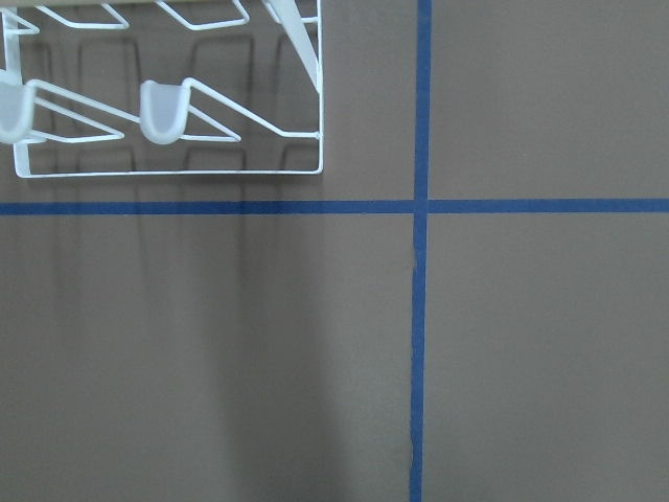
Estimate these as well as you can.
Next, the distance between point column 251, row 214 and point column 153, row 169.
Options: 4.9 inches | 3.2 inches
3.2 inches
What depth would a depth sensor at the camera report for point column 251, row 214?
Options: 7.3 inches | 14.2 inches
14.2 inches
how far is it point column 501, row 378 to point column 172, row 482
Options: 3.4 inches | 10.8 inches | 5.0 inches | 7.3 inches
10.8 inches
